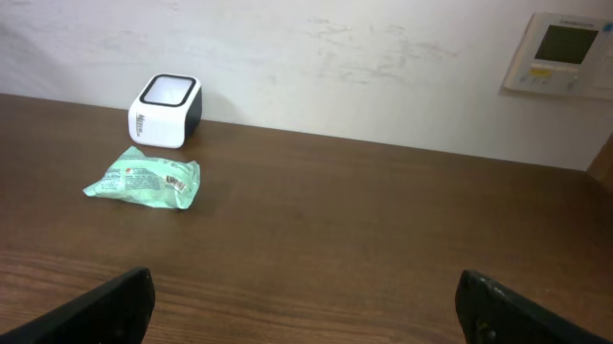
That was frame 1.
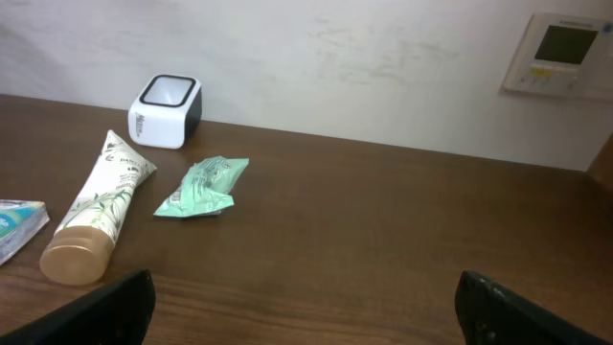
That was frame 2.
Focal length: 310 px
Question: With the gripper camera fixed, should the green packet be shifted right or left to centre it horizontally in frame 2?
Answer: right

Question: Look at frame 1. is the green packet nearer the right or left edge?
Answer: left

